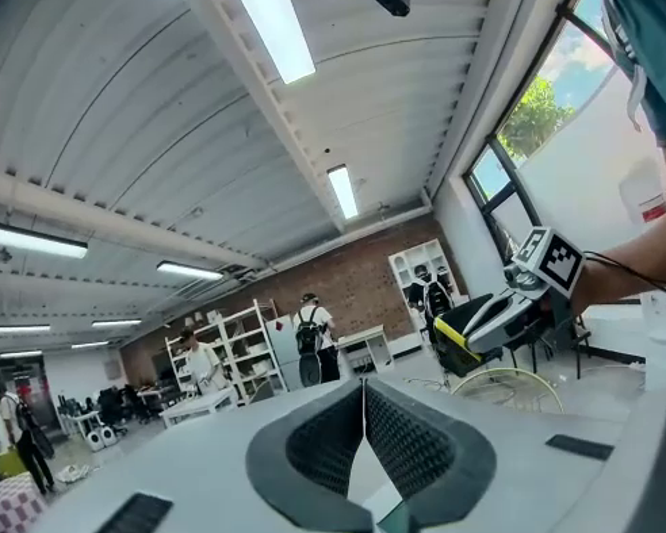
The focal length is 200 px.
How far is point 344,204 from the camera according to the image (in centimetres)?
435.2

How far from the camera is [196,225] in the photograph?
13.233 feet

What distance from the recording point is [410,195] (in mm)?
6026

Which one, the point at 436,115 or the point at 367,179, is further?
the point at 367,179

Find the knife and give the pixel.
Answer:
[450,330]

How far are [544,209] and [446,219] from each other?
323.4 cm

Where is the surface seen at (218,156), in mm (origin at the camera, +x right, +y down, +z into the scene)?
(-1738, -1639, 2740)

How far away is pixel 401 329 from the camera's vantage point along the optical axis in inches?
243.87

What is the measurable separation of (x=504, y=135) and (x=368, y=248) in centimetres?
487.4

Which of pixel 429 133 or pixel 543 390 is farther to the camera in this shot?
pixel 429 133

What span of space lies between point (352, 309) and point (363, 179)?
13.167 feet

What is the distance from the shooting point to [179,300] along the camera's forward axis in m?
7.033

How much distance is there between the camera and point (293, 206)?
473.4 cm

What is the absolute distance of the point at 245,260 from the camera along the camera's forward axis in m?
6.279

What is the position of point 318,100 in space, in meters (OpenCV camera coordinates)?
(-0.267, -2.296, 2.436)

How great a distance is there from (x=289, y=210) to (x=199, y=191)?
2048mm

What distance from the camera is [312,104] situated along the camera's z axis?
8.114 feet

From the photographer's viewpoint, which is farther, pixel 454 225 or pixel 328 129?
pixel 454 225
